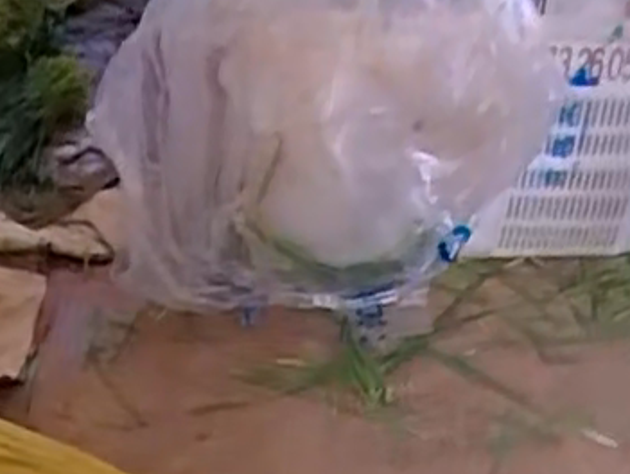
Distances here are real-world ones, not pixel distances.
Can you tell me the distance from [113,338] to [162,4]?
17.66 inches

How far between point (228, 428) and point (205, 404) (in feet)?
0.150

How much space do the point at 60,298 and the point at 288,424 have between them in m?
0.376

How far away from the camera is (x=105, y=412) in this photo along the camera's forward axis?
4.185 ft

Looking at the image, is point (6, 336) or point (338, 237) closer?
point (6, 336)

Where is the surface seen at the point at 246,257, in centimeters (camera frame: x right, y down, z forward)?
(-8.5, 2.6, 143.7)

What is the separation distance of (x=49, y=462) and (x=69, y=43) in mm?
1636

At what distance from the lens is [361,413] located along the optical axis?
4.271 ft

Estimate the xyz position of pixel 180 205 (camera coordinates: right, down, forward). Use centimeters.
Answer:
(-17.2, -4.0, 147.1)

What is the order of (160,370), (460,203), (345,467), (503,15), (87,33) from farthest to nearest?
(87,33), (503,15), (460,203), (160,370), (345,467)

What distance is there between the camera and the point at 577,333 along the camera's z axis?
62.63 inches

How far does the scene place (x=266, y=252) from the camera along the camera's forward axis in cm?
143.2

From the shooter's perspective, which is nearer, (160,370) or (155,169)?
(160,370)

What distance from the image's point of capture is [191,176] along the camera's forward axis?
146.4 centimetres

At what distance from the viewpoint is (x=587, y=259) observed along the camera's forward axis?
184.3cm

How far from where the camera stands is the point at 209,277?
4.802ft

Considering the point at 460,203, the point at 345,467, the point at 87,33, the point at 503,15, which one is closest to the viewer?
the point at 345,467

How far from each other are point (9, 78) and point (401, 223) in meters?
0.816

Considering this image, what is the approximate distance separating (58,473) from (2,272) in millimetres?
411

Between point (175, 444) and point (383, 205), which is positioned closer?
point (175, 444)

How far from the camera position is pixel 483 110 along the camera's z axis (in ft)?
4.577

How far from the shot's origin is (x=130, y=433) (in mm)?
1234

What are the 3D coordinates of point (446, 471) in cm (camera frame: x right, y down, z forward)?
(14.0, 25.1, 123.3)
